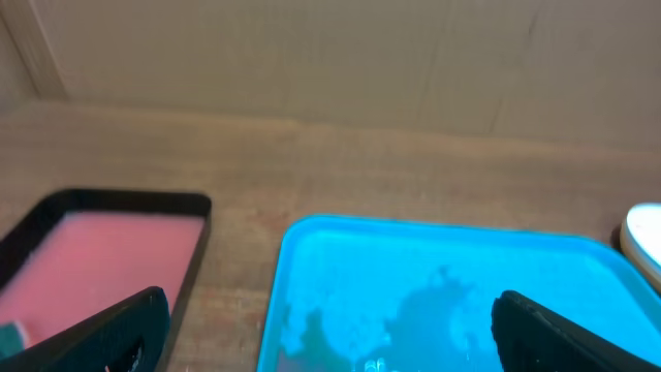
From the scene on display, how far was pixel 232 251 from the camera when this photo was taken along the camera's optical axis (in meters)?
0.38

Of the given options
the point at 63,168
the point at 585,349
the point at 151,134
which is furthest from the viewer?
the point at 151,134

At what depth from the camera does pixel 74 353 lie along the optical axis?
6.1cm

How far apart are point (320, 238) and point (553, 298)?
26.6 centimetres

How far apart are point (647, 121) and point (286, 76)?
0.67 metres

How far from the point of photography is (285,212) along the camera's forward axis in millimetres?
438

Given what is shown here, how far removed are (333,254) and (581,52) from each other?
534 millimetres

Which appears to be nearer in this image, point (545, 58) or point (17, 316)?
point (17, 316)

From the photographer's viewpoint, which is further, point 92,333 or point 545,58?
point 545,58

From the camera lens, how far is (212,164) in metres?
0.50

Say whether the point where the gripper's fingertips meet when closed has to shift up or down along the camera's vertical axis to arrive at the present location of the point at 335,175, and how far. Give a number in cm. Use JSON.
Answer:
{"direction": "up", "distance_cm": 5.1}

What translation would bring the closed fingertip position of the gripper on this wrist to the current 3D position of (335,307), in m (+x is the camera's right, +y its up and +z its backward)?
(0.005, -0.087, -0.240)

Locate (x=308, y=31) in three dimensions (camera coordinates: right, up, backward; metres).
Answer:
(-0.037, 0.251, -0.542)

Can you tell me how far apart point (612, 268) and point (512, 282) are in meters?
0.14

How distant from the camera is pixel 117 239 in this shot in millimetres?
376

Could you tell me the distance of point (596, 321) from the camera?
1.135 feet

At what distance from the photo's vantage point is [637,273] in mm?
385

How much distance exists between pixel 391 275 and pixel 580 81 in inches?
19.90

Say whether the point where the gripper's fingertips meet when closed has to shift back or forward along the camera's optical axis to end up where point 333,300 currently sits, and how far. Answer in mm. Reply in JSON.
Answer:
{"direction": "forward", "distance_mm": 246}

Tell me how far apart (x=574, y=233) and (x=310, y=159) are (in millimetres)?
386

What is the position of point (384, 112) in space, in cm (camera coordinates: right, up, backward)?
(10.0, 13.9, -62.4)

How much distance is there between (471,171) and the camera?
0.54 meters

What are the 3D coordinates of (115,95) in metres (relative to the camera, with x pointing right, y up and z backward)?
(-0.403, 0.170, -0.621)

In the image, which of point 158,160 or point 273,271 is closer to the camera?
point 273,271

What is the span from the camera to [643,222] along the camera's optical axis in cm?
43.7

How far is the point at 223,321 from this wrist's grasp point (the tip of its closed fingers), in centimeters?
26.3

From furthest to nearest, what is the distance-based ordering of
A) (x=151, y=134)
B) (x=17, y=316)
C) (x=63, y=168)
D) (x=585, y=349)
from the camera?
(x=151, y=134), (x=63, y=168), (x=17, y=316), (x=585, y=349)
